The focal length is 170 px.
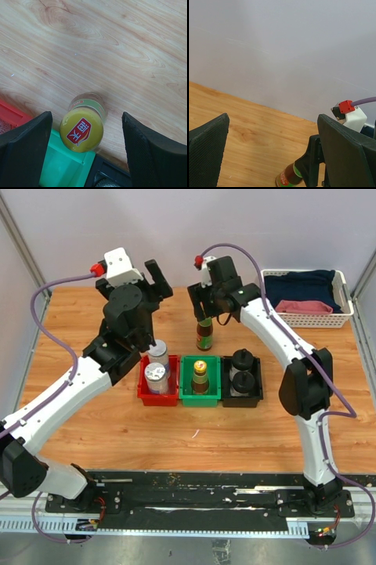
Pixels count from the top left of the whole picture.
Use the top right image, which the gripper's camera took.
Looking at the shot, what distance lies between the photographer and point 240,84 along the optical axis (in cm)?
62.0

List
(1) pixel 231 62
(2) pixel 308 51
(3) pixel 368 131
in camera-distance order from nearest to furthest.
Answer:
(2) pixel 308 51, (1) pixel 231 62, (3) pixel 368 131

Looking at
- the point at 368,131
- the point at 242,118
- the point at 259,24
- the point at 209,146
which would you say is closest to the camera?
the point at 209,146

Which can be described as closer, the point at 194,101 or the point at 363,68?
the point at 363,68

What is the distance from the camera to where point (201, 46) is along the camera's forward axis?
1.735 feet

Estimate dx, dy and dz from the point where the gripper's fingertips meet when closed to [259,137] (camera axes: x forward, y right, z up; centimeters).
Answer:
(42.9, -7.3, -13.2)

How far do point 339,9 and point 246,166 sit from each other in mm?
503

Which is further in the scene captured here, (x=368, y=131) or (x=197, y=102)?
(x=368, y=131)

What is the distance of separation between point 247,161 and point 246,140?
0.225 ft

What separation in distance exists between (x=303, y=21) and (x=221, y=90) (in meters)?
0.40

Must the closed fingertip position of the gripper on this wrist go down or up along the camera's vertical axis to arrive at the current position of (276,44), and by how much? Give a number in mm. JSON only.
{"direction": "up", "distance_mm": 167}

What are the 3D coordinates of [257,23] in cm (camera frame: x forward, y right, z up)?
(46.9, -7.2, 19.7)

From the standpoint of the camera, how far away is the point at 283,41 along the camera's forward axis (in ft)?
1.64

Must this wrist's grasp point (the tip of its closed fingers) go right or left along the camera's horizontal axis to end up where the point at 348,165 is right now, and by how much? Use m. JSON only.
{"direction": "right", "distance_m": 0.043}

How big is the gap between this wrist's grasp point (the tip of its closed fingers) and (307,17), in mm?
380

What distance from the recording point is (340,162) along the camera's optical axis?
0.335 ft

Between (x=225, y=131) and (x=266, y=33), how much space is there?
408 mm

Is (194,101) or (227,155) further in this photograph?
(194,101)

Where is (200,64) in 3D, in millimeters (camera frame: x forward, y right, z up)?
(575, -288, 100)

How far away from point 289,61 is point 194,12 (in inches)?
12.11

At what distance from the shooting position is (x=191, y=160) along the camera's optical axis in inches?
3.00

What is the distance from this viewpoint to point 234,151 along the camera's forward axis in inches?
20.18

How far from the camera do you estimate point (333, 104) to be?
646 mm

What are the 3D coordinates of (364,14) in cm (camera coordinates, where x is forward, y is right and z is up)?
(43.5, 20.9, 20.0)

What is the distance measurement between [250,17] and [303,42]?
0.16 meters

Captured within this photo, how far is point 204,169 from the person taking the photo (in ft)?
0.30

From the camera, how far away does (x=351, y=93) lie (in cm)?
60.6
